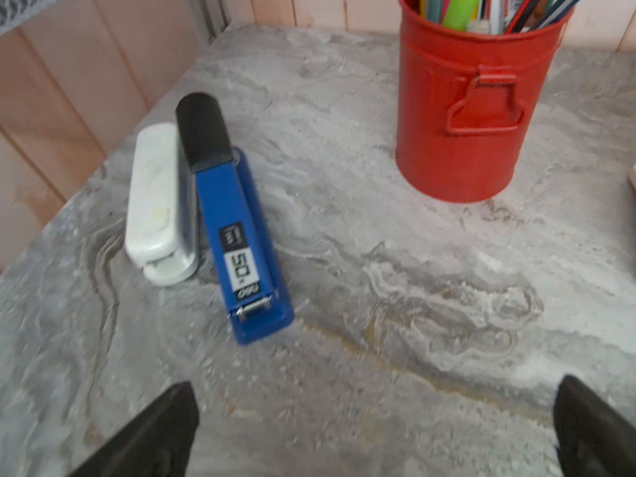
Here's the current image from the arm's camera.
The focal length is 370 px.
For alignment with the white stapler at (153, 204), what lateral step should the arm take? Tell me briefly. Should be 12.7 centimetres to the left.
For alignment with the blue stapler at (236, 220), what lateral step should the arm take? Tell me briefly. Should be 7.4 centimetres to the left.
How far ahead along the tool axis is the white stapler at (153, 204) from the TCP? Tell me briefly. Something like 12.2 centimetres.
